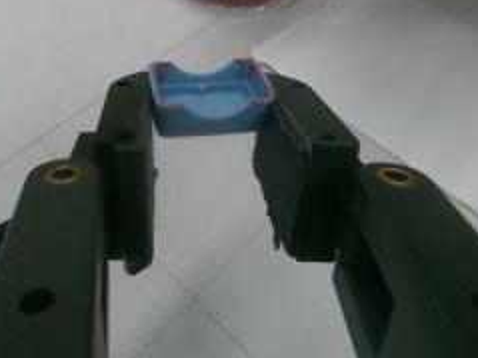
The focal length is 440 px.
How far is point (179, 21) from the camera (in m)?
0.229
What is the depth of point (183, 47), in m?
0.218
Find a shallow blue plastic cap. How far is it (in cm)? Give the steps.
Pixel: (207, 105)
Opposite edges: (154, 100), (272, 94)
Size in the image = √((272 − 154)² + (100 − 94)²) = 118 px
Actual size ≈ 2.3 cm
Distance = focal length × actual size / size in the image = 440 × 2.3 / 118 = 8.6 cm
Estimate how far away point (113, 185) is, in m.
0.073
